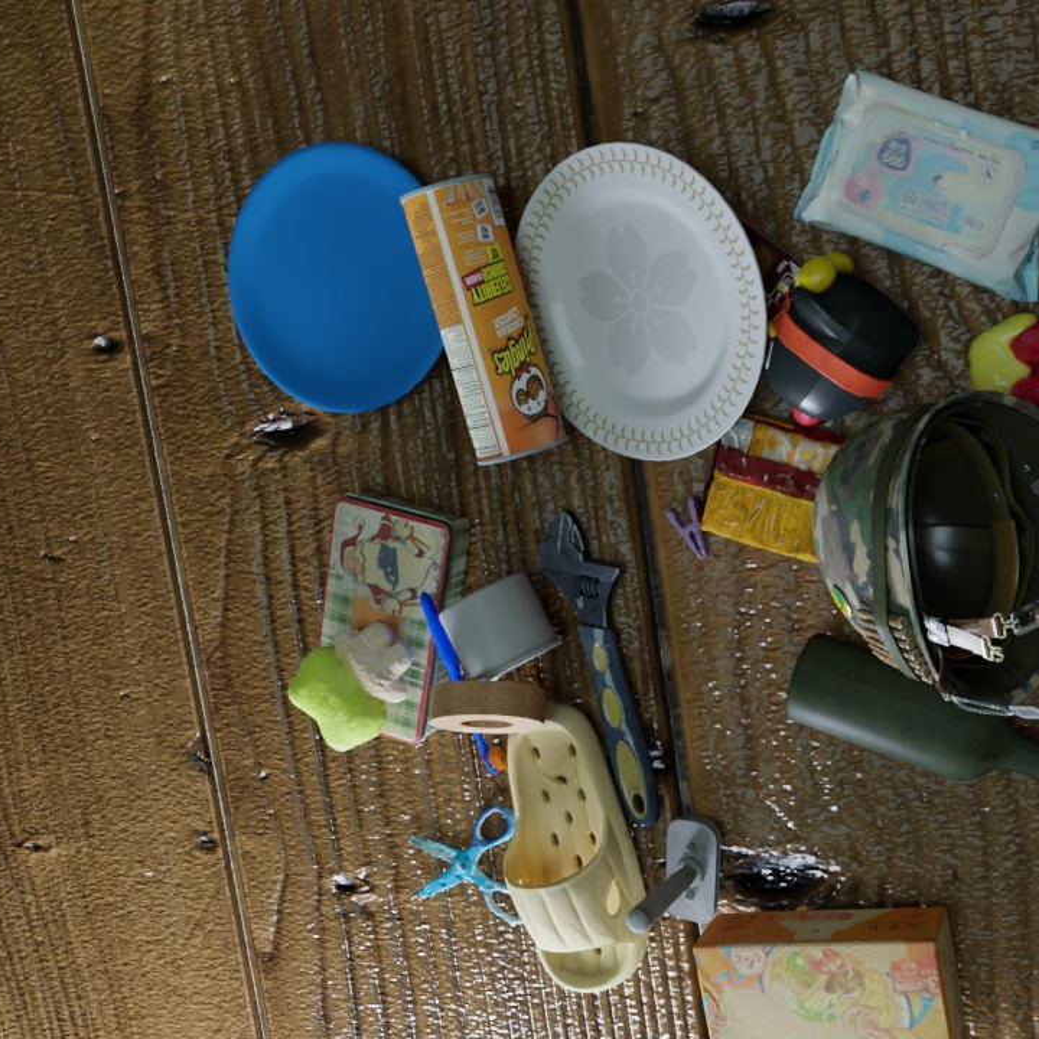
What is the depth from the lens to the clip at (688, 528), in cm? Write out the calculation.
Edges: (674, 507), (703, 559)
Real size parallel to the image plane ≈ 4.8 cm
Apparent size = √((703 − 674)² + (559 − 507)²) = 60 px
Focal length ≈ 1320 px
Depth = focal length × real size / apparent size = 1320 × 4.8 / 60 = 105.6 cm
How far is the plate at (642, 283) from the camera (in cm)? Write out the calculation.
Edges: (644, 145), (646, 461)
Real size parallel to the image plane ≈ 24.3 cm
Apparent size = √((646 − 644)² + (461 − 145)²) = 316 px
Depth = focal length × real size / apparent size = 1320 × 24.3 / 316 = 101.5 cm
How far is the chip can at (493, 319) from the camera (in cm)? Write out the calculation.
Edges: (441, 181), (524, 457)
Real size parallel to the image plane ≈ 22.7 cm
Apparent size = √((524 − 441)² + (457 − 181)²) = 288 px
Depth = focal length × real size / apparent size = 1320 × 22.7 / 288 = 104.0 cm
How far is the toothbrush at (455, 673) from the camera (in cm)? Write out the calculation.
Edges: (420, 597), (500, 773)
Real size parallel to the image plane ≈ 16.5 cm
Apparent size = √((500 − 420)² + (773 − 597)²) = 193 px
Depth = focal length × real size / apparent size = 1320 × 16.5 / 193 = 112.8 cm
